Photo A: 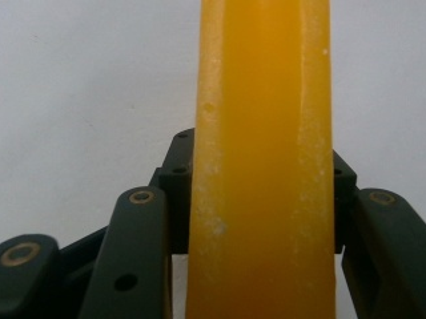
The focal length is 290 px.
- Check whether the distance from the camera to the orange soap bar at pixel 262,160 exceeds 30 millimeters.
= yes
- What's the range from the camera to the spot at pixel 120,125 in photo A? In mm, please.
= 129
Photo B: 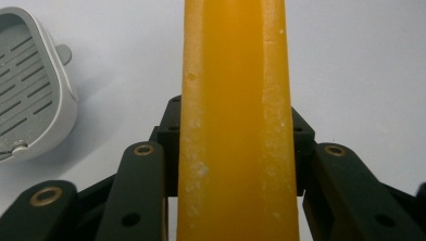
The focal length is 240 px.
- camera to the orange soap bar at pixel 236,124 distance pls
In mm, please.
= 72
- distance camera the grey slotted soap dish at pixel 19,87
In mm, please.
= 187
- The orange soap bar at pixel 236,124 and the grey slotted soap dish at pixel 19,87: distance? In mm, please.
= 201
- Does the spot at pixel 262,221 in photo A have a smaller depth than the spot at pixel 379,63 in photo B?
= yes
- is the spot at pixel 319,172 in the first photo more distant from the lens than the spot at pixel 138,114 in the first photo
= no
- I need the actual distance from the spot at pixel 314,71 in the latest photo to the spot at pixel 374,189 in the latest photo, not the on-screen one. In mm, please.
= 208
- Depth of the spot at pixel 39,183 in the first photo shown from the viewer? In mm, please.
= 126
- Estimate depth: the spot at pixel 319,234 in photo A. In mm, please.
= 67
